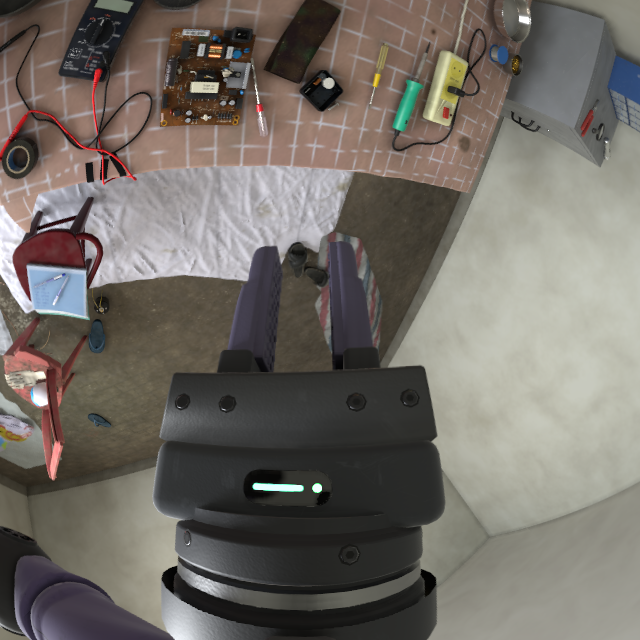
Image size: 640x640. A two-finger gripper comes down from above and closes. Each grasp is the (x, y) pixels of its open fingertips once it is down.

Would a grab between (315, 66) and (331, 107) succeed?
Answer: Yes

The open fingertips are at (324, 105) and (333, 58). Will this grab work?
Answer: No

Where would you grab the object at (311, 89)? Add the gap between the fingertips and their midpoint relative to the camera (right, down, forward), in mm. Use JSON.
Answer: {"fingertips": [[303, 106], [336, 75]], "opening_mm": 81, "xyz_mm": [0, -374, 372]}

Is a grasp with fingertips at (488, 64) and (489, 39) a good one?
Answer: No

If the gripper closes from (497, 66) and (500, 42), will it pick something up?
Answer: Yes

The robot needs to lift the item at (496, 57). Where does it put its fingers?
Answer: [[495, 65], [496, 41]]

